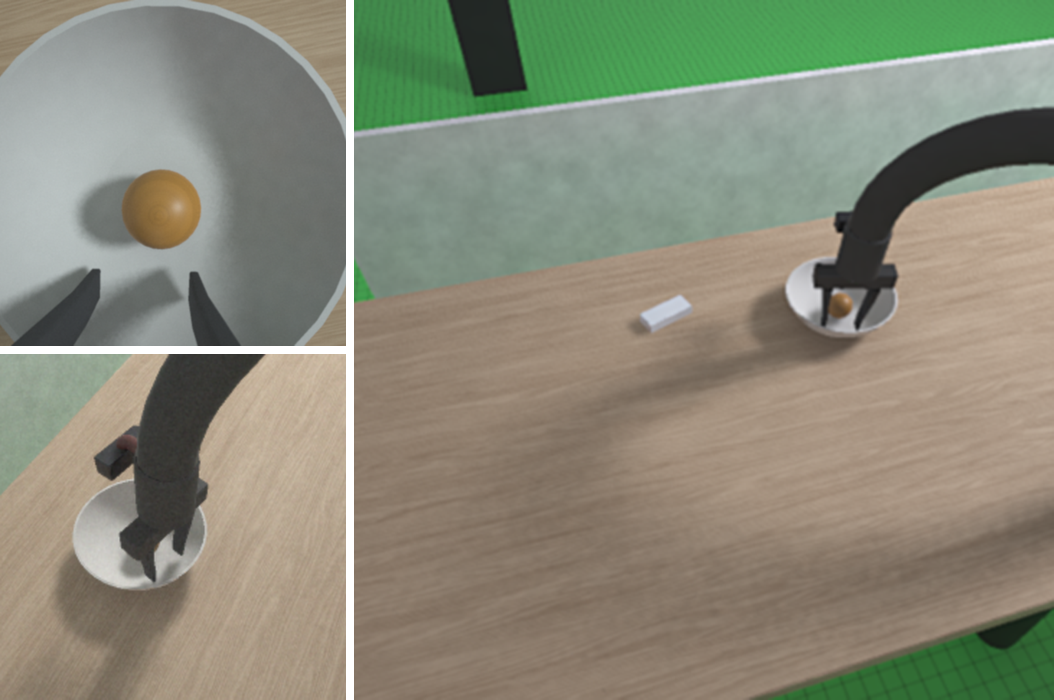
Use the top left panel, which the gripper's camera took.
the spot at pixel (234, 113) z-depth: 5.5 inches
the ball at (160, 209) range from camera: 4.4 inches
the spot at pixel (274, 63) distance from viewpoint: 4.4 inches
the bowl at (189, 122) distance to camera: 5.8 inches
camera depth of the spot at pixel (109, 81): 5.3 inches
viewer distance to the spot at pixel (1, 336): 6.2 inches
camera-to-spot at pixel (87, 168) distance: 5.9 inches
